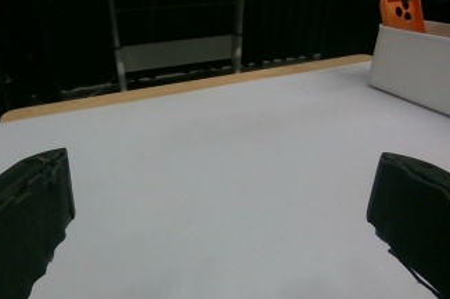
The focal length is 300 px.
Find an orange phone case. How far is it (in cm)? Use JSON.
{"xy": [400, 14], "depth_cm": 46.9}
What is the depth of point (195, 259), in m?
0.22
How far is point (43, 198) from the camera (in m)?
0.07
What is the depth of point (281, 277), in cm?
20.5
